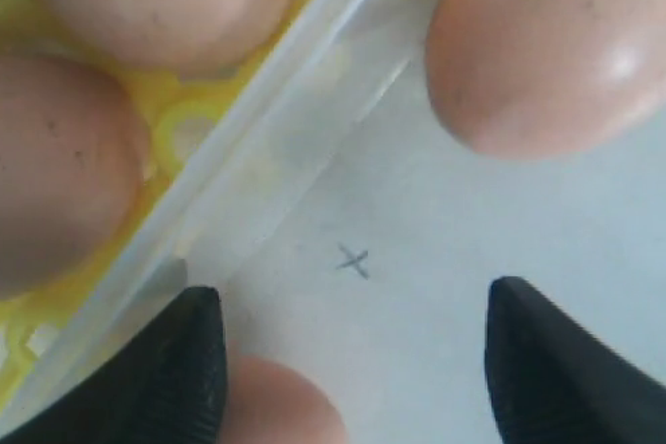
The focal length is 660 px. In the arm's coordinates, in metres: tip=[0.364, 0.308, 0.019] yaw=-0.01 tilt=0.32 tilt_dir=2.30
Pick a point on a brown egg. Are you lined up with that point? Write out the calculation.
Brown egg: pixel (580, 12)
Where the gripper would land: (384, 267)
Error right in the picture ~ 0.035 m
Error up in the picture ~ 0.057 m
Picture right, in the arm's axes = (cos(yaw), sin(yaw)) = (cos(-0.01), sin(-0.01)) = (1.000, -0.010)
Picture up, in the arm's axes = (-sin(yaw), cos(yaw)) = (0.010, 1.000)
Move = error right * picture right + error up * picture up = 0.035 * (1.000, -0.010) + 0.057 * (0.010, 1.000) = (0.036, 0.057) m
New position = tip + move = (0.364, 0.308) + (0.036, 0.057) = (0.400, 0.365) m
Length of the move = sqrt(0.036**2 + 0.057**2) = 0.067 m
Lined up (within 0.02 m)? 0.067 >= 0.02, so no
